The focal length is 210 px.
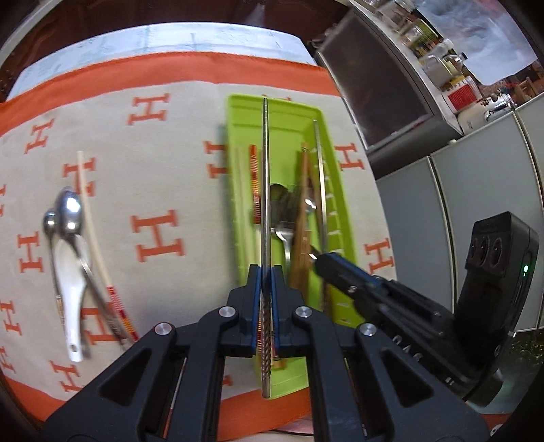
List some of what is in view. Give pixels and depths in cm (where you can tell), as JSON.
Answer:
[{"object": "pale chopstick", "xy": [88, 211], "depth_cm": 14.7}, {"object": "cloth", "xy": [190, 163], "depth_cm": 19.6}, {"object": "steel chopstick", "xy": [265, 190]}, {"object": "white spoon", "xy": [69, 272]}]

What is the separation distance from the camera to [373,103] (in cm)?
55.7

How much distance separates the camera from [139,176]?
0.173m

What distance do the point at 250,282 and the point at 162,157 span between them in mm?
158

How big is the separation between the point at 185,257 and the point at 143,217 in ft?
0.177

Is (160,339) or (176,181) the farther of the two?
(176,181)

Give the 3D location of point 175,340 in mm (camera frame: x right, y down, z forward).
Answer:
(-34, 48, 63)

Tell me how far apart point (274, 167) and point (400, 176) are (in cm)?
51.6

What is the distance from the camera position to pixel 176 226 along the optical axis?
17.8 centimetres

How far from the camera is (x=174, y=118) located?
199 millimetres

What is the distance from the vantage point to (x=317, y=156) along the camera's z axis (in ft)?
0.751

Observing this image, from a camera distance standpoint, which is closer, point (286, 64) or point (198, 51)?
point (198, 51)

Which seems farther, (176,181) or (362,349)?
(176,181)

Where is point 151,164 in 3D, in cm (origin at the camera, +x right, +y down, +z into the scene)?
(-11.3, -4.9, 18.0)

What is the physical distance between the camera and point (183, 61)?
0.218 metres

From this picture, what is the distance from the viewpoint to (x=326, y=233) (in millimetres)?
217

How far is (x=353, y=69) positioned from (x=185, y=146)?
0.719 metres

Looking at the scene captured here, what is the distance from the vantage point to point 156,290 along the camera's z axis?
0.158 meters
